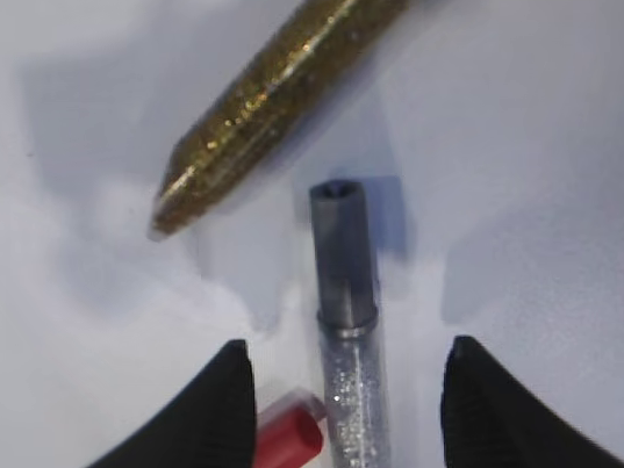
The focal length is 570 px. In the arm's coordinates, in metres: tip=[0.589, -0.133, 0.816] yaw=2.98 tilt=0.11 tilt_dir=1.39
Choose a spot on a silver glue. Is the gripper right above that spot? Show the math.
Silver glue: at (352, 384)
Where the gripper would land: (346, 343)
Error right in the image ≈ 0.001 m
Error up in the image ≈ -0.013 m
Image right, in the arm's axes = (cos(yaw), sin(yaw)) = (cos(2.98), sin(2.98)) = (-0.987, 0.161)
Image up, in the arm's axes = (-sin(yaw), cos(yaw)) = (-0.161, -0.987)
Move = error right · image right + error up · image up = 0.001 · (-0.987, 0.161) + (-0.013) · (-0.161, -0.987) = (0.001, 0.013) m
Target = tip + move = (0.589, -0.133) + (0.001, 0.013) = (0.590, -0.120) m
Distance to move = √(0.001² + 0.013²) = 0.013 m
Lined up (within 0.02 m)? 0.013 < 0.02, so yes
